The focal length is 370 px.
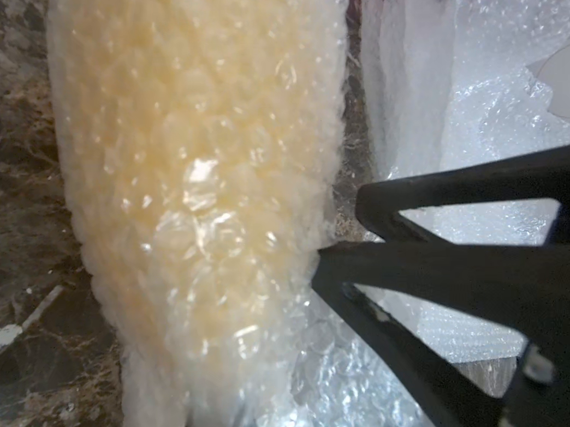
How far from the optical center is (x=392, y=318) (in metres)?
0.12

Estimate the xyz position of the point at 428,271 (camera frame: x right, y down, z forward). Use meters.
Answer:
(0.033, 0.013, 0.097)

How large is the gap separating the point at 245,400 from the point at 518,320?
5.9 centimetres

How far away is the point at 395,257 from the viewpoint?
0.343ft

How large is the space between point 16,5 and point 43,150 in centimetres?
5.3

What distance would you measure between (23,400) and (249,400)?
3.76 inches

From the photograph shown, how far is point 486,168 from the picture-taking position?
0.434 feet

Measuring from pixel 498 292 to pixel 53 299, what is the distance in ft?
0.46

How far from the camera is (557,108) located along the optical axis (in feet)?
2.10

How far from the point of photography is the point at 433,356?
117mm

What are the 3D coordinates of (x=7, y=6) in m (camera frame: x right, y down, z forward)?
(-0.105, -0.074, 0.121)

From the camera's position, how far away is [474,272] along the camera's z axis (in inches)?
3.57

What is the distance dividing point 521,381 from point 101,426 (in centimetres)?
14.3

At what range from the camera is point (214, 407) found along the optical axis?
3.08 inches

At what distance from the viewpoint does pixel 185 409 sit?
0.08m

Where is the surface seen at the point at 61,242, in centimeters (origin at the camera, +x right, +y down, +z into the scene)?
(-8.9, 1.1, 13.2)

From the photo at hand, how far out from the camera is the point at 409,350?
0.381ft

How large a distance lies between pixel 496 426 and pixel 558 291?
1.81 inches
